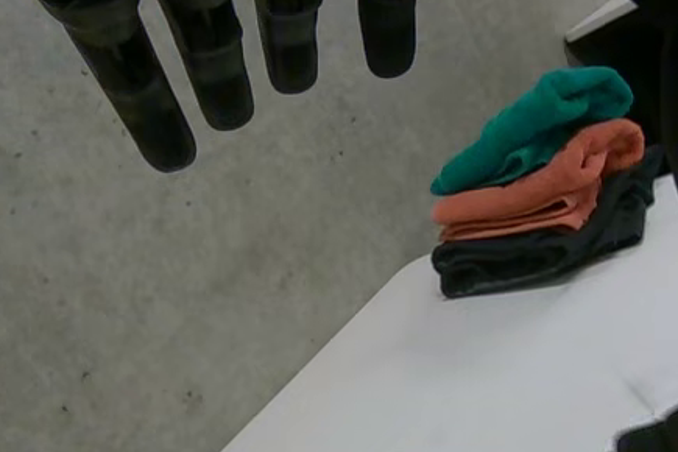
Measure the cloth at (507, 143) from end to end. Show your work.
Actual span: about 24.0 cm
Edges: (432, 192), (617, 73)
Span in the image = sqrt((617 - 432)^2 + (192 - 73)^2) = 220 px
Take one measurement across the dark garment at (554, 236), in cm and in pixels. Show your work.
Actual span: about 25.9 cm
Edges: (441, 289), (652, 191)
Span in the image = sqrt((652 - 441)^2 + (289 - 191)^2) = 233 px
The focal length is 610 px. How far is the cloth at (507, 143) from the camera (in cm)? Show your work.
Distance = focal length * actual span / span in the image = 610 * 24.0 / 220 = 66.5 cm
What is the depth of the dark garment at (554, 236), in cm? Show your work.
Distance = focal length * actual span / span in the image = 610 * 25.9 / 233 = 67.8 cm
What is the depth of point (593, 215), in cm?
62.9
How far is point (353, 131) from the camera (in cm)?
100.1
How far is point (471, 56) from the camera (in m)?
1.310
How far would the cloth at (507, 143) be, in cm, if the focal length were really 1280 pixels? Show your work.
Distance = focal length * actual span / span in the image = 1280 * 24.0 / 220 = 139.6 cm
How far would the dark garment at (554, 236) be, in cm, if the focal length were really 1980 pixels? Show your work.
Distance = focal length * actual span / span in the image = 1980 * 25.9 / 233 = 220.1 cm
